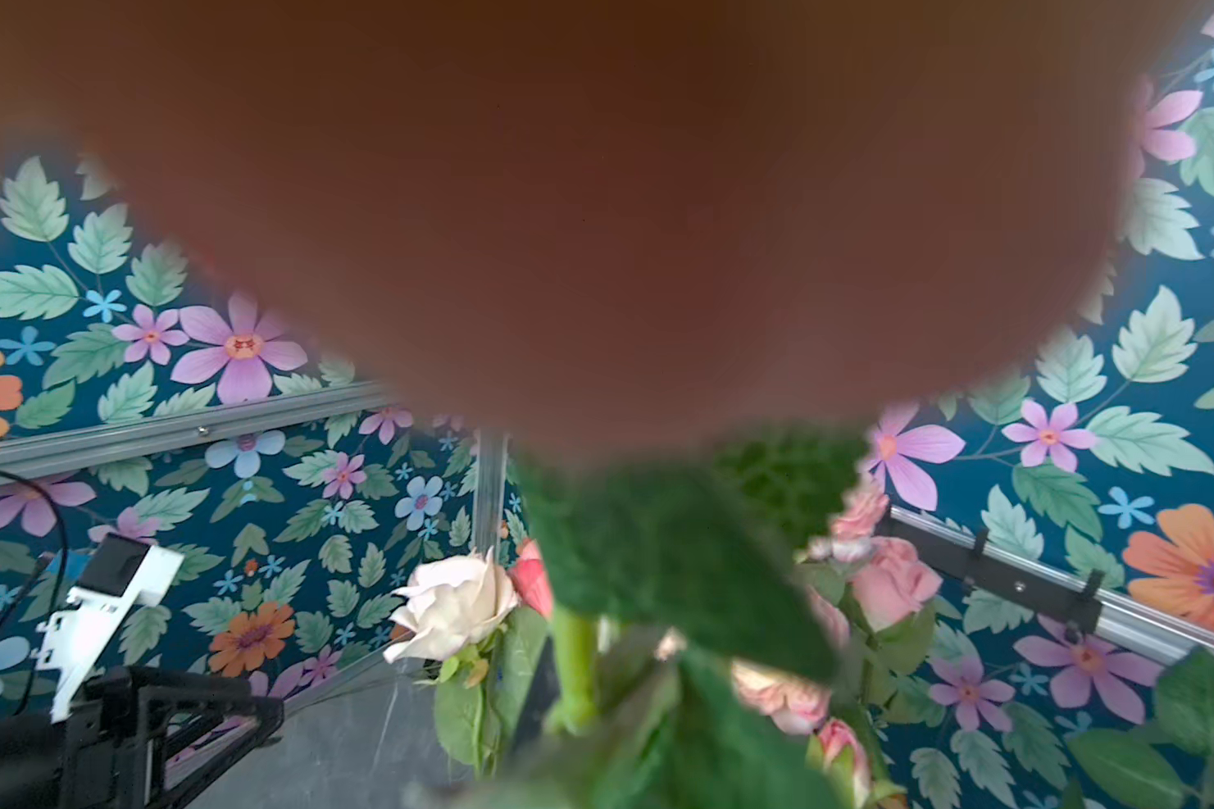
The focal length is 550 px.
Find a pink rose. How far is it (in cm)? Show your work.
Pixel: (897, 582)
Endpoints: (861, 606), (918, 557)
Apparent size = √((918 - 861)² + (606 - 557)²) = 75 px
Actual size ≈ 4.6 cm
Distance from the camera = focal length · actual size / apparent size = 550 · 4.6 / 75 = 33.7 cm
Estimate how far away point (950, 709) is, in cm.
56.4
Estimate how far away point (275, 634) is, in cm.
77.8
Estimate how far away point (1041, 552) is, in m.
0.495
